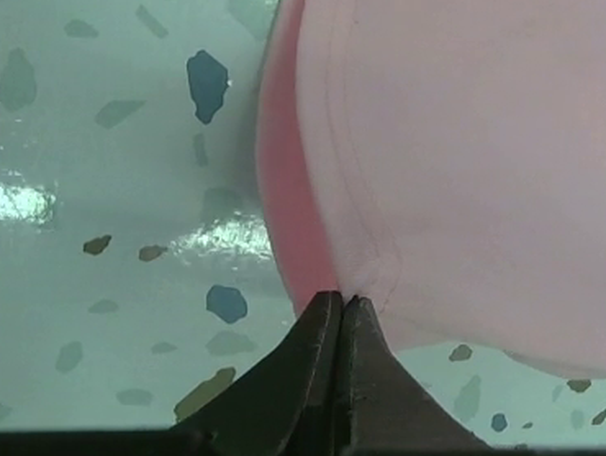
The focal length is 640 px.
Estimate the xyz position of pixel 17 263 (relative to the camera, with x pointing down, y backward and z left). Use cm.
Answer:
(1.0, -20.3, 8.5)

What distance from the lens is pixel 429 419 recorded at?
0.255 ft

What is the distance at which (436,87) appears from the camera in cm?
21.5

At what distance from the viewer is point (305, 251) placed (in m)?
0.222

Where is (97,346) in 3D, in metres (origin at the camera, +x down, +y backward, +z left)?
(0.038, -0.218, 0.066)

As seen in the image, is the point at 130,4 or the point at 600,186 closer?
the point at 130,4

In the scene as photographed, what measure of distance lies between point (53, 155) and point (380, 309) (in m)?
0.120

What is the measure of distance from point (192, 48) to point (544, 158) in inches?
5.16

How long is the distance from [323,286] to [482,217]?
6.4cm

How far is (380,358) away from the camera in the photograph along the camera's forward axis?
0.101m

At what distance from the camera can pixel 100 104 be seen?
195 millimetres

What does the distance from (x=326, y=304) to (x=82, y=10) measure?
0.115 m

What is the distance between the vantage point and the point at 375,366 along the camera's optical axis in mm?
98

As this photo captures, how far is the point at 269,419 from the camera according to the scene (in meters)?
0.079

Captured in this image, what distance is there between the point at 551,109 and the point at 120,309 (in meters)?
0.166

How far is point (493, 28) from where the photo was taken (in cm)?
21.4

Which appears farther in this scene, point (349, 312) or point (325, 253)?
point (325, 253)

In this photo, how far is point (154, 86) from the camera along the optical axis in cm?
19.6

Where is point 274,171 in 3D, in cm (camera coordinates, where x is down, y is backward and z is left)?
(-1.9, -21.2, 0.9)

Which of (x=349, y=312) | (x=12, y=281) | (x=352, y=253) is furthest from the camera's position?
(x=352, y=253)

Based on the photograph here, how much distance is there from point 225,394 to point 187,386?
0.482ft

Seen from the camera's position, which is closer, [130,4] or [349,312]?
[349,312]

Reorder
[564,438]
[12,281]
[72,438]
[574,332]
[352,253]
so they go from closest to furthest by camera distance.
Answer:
1. [72,438]
2. [12,281]
3. [352,253]
4. [574,332]
5. [564,438]
